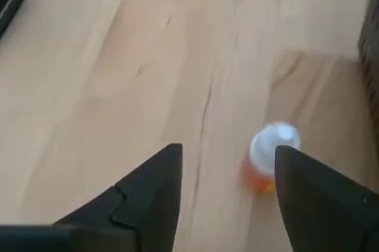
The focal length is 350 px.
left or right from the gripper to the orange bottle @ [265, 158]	right
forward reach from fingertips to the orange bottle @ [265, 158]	0.011m
